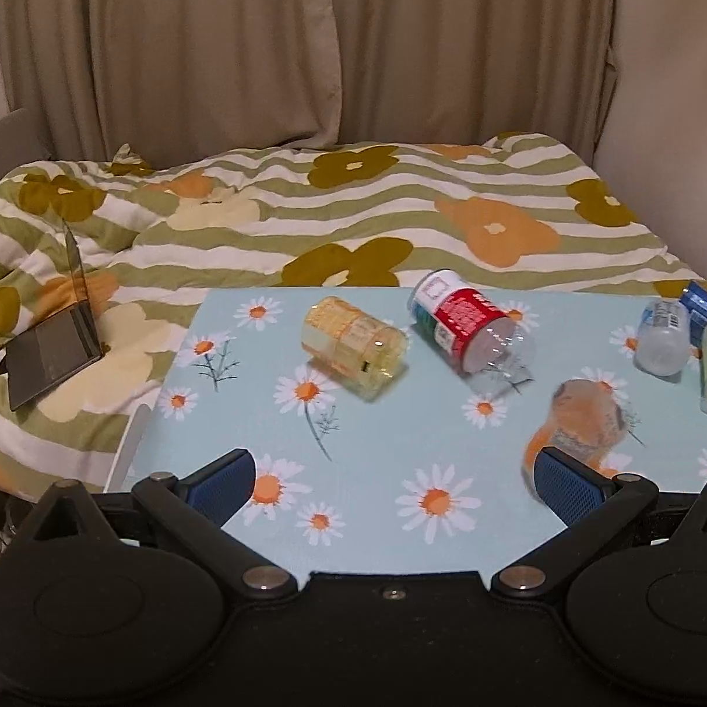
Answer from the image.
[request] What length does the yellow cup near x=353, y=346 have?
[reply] Probably 9.9cm.
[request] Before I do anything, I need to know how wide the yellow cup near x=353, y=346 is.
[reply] I'd estimate 5.9cm.
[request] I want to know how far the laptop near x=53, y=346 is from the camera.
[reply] It's roughly 65.4cm from the lens.
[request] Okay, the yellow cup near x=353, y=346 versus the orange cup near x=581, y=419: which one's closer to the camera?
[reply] the orange cup
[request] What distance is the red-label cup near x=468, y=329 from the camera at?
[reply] The camera is 37.2cm from the red-label cup near x=468, y=329.
